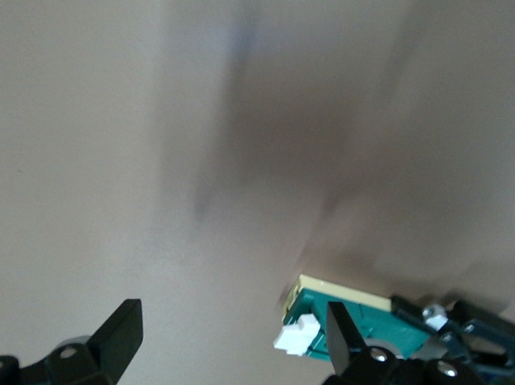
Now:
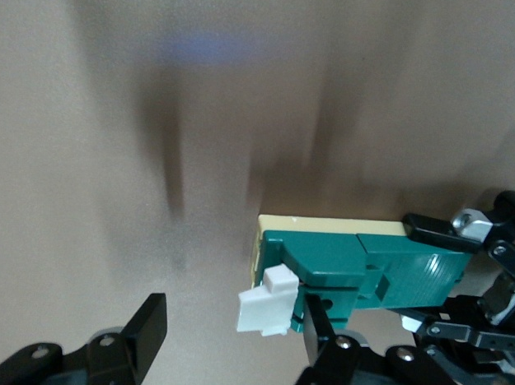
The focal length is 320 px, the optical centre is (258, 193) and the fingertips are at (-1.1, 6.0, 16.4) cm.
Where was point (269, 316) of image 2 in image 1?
[296, 344]
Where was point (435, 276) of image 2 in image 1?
[402, 343]
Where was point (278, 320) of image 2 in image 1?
[299, 347]
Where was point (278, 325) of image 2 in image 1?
[298, 349]
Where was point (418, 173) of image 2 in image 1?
[409, 273]
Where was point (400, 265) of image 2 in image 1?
[381, 330]
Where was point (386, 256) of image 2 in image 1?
[375, 322]
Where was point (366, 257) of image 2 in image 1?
[362, 320]
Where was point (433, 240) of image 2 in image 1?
[407, 319]
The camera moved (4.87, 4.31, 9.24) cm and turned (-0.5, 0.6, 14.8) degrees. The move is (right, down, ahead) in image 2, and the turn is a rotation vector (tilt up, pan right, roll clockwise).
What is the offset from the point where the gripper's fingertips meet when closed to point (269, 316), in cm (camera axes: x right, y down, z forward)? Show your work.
Match in image 1: (296, 344)
Lens distortion: small
With the camera's turn undone = (296, 344) rotated by (0.5, -0.6, -14.8) degrees = (329, 326)
Disparity in x = 329 - 269 = 60 px
Pixels from centre = 329 - 258 = 71 px
Depth = (focal length * move right - pixels from centre * move ahead) / disparity = (320 * 4.87 - 71 * 9.24) / 60 = (1558.4 - 656.04) / 60 = 902.36 / 60 = 15.0 cm
Right of the camera = (x - centre x) * depth / focal length = (269 - 258) * 15.0 / 320 = 0.5 cm
Down from the camera = (y - centre y) * depth / focal length = (316 - 193) * 15.0 / 320 = 5.8 cm
Offset = (right, down, depth) - fingertips = (0.5, 5.8, 15.0) - (-1.1, 6.0, 16.4) = (1.6, -0.2, -1.4) cm
Between the fingers? yes
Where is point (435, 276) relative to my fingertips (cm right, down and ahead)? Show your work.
Match in image 1: (402, 343)
Lens distortion: small
With the camera's turn undone = (402, 343) rotated by (0.5, -0.6, -14.8) degrees = (430, 298)
Disparity in y = 298 - 276 = 22 px
Pixels from centre = 298 - 193 = 105 px
Depth = (focal length * move down - pixels from centre * move ahead) / disparity = (320 * 4.31 - 105 * 9.24) / 22 = (1379.2 - 970.2) / 22 = 409 / 22 = 18.6 cm
Right of the camera = (x - centre x) * depth / focal length = (435 - 258) * 18.6 / 320 = 10.3 cm
Down from the camera = (y - centre y) * depth / focal length = (276 - 193) * 18.6 / 320 = 4.8 cm
Offset = (right, down, depth) - fingertips = (10.3, 4.8, 18.6) - (-1.1, 6.0, 16.4) = (11.4, -1.2, 2.2) cm
Between the fingers? no
